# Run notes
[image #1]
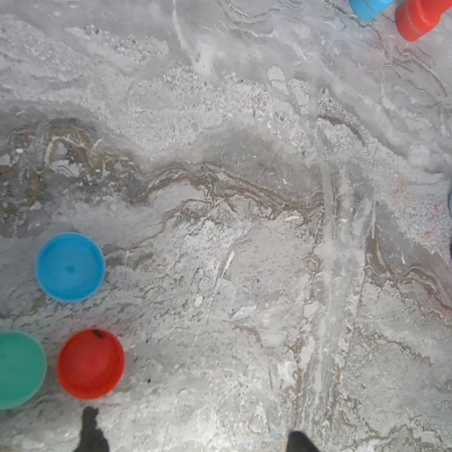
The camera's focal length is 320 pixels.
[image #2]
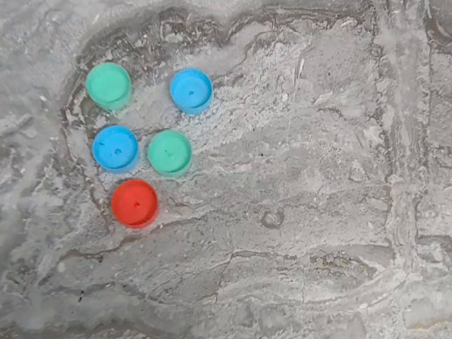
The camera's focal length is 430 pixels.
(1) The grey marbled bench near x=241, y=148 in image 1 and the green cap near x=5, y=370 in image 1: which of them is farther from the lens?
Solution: Of the two, the grey marbled bench near x=241, y=148 in image 1 and the green cap near x=5, y=370 in image 1, the farther is the grey marbled bench.
